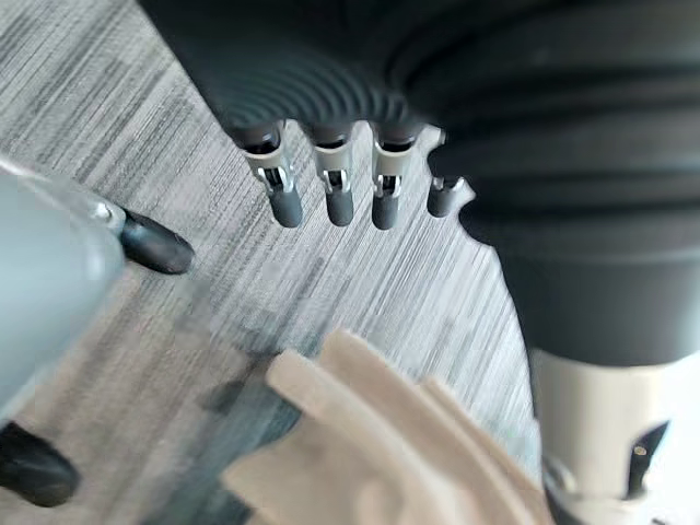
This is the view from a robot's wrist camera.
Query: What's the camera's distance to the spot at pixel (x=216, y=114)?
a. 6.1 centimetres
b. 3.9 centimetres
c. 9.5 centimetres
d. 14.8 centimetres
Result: c.
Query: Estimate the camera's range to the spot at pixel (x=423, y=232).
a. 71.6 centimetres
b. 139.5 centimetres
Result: a.
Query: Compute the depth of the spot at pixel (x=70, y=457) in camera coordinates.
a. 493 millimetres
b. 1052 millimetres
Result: a.
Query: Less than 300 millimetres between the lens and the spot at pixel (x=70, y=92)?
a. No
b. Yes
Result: a.
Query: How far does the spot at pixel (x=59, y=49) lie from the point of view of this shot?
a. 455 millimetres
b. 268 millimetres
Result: a.
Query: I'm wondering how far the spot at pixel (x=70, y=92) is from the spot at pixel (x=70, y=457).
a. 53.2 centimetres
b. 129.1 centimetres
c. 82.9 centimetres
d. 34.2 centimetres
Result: a.
